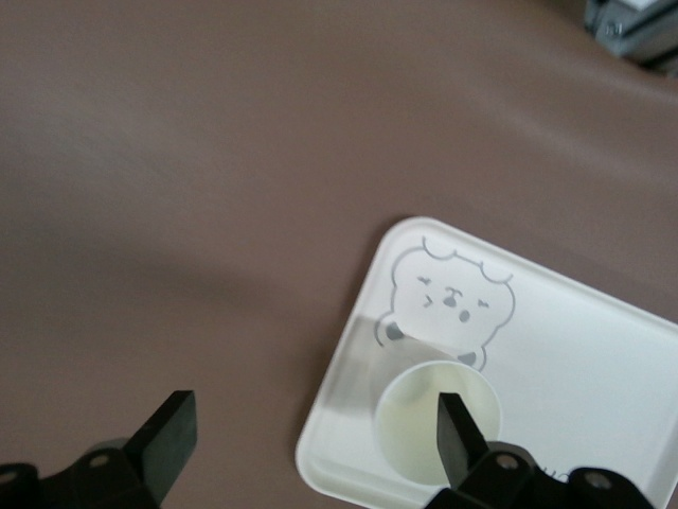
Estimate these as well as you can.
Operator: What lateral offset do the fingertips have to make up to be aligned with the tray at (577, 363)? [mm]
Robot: Right 200 millimeters.
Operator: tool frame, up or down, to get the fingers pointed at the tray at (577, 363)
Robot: Down.
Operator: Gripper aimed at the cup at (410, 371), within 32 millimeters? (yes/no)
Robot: No.
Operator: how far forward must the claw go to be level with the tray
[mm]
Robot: 162 millimeters.
